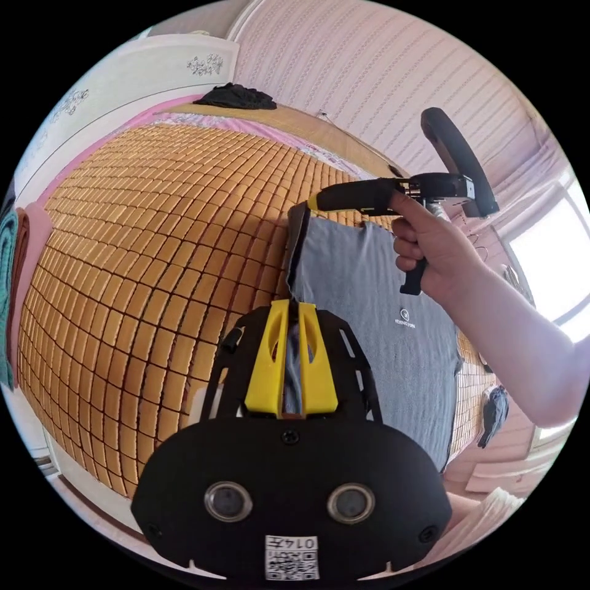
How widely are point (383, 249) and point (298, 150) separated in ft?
1.535

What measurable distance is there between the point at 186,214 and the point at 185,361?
0.233 m

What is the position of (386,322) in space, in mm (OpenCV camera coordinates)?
(178, 42, 315)

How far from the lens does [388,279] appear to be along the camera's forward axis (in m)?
0.368

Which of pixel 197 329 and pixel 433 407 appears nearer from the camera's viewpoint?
pixel 197 329

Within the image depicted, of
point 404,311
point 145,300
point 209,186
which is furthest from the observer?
point 404,311

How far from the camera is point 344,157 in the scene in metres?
0.643

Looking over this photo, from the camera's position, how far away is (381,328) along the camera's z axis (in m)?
0.303

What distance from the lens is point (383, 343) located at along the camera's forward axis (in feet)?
0.959

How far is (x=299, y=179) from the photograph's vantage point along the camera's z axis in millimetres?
393

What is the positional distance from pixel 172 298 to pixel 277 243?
0.610 ft

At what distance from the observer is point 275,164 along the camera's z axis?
38.4 cm

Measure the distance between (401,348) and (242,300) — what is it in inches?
12.37

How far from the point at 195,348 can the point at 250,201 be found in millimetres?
275

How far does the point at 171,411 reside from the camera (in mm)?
142

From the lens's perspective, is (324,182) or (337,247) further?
(324,182)

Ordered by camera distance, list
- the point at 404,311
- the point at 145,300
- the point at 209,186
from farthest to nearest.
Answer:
the point at 404,311 > the point at 209,186 > the point at 145,300

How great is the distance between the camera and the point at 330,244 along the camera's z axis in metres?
0.329

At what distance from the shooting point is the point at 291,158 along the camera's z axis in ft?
1.430

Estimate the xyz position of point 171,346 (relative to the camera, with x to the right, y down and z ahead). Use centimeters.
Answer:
(-14.9, 5.4, 16.8)

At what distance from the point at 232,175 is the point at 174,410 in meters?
0.436

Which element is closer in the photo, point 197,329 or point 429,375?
point 197,329

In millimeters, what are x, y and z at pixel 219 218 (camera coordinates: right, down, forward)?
(-132, -140, 256)
